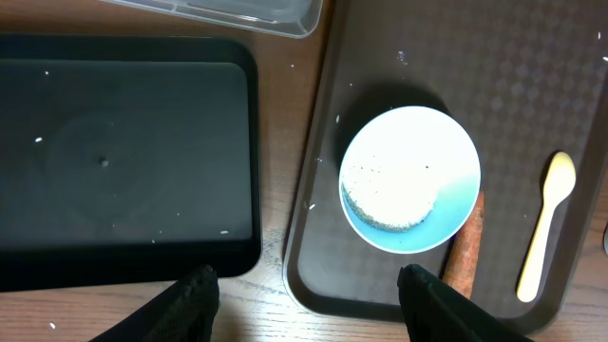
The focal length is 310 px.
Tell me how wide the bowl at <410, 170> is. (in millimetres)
About 117 millimetres
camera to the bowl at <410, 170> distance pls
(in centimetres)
About 28.6 centimetres
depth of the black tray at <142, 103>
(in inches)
About 10.3 inches
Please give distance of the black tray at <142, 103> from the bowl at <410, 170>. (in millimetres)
About 244 millimetres
